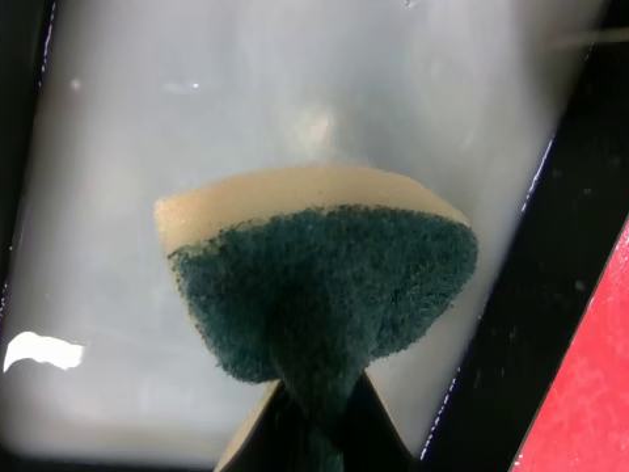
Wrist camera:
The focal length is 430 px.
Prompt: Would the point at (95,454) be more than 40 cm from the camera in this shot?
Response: No

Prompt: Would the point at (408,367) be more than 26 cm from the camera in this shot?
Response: No

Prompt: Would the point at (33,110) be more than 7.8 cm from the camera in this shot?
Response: Yes

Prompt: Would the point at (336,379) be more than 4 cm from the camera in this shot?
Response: Yes

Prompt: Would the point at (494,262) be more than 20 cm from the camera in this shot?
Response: No

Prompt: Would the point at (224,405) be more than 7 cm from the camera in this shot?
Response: Yes

